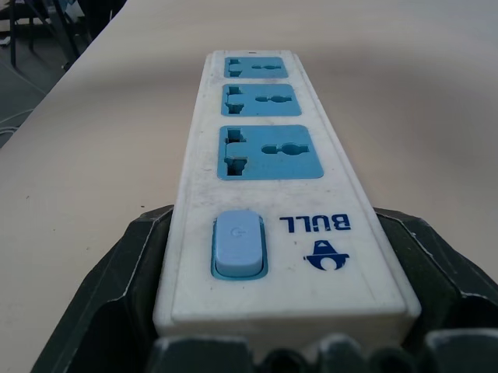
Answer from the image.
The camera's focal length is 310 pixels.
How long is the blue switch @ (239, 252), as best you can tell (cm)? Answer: 1.6 centimeters
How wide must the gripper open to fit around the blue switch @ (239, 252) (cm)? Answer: 1.1 centimeters
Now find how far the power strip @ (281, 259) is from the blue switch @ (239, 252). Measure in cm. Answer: 1.0 centimeters
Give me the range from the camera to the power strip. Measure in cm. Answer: 6.9 centimeters
